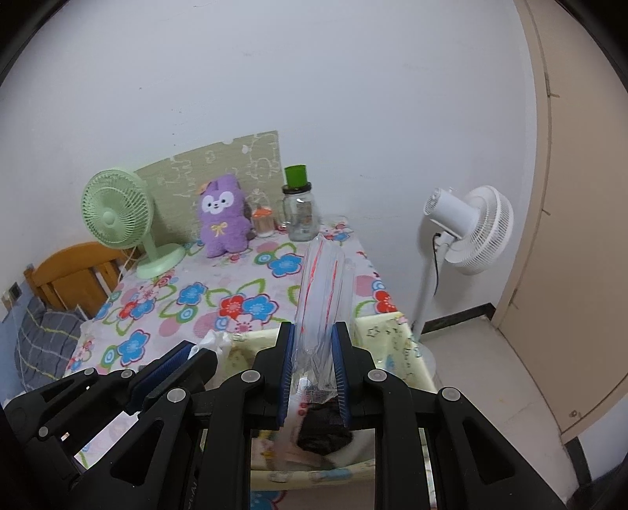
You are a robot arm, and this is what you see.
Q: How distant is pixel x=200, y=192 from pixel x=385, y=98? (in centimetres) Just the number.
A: 59.2
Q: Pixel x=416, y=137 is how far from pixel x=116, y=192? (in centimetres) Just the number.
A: 82.3
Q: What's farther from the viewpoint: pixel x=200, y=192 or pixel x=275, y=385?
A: pixel x=200, y=192
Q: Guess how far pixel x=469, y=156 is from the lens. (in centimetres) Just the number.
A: 65.0
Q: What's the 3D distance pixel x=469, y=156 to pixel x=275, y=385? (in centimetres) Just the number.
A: 91.7
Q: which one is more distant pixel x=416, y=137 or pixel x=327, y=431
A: pixel x=416, y=137
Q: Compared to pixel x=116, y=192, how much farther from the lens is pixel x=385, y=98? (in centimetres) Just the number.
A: 15.5
